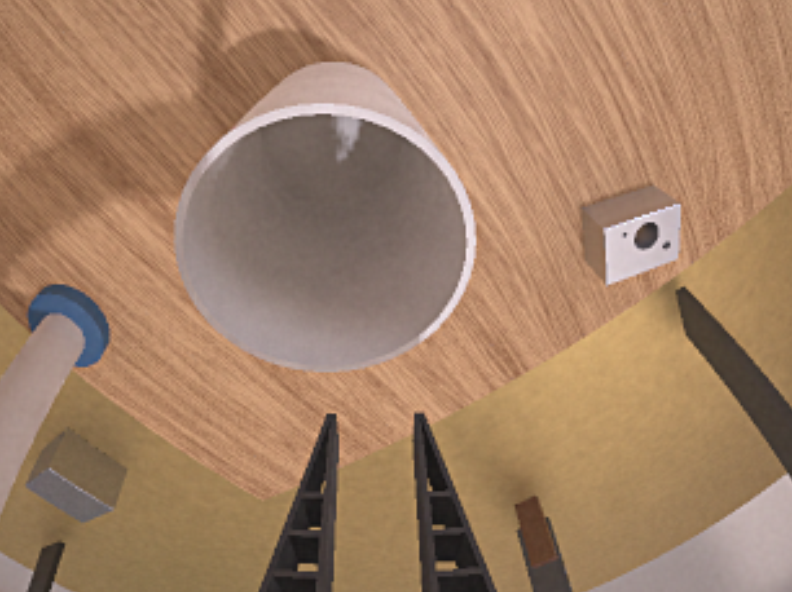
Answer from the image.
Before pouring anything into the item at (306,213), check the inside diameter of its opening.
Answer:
0.101 meters
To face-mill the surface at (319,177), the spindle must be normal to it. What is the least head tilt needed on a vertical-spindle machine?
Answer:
0°
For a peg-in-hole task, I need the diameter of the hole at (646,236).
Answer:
0.026 meters
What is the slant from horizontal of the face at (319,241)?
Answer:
90°
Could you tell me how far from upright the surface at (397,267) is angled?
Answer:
0°
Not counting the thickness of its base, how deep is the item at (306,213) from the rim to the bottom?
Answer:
0.176 meters
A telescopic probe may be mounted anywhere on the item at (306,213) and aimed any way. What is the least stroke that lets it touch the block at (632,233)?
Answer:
0.159 meters
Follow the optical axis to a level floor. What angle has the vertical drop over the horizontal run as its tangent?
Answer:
55°
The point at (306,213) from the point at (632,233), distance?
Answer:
0.253 meters
